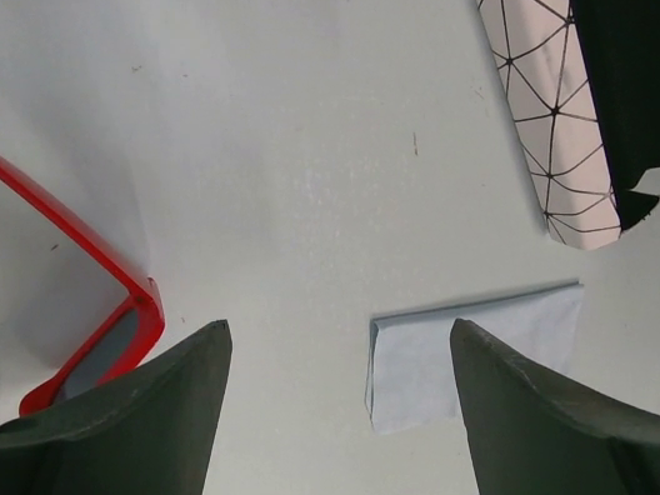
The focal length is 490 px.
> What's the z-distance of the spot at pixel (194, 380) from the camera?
11.4 cm
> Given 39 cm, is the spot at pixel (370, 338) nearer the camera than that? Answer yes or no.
yes
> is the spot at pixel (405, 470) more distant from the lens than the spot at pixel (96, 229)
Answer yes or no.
yes
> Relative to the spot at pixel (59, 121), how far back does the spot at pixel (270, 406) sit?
6.7 cm
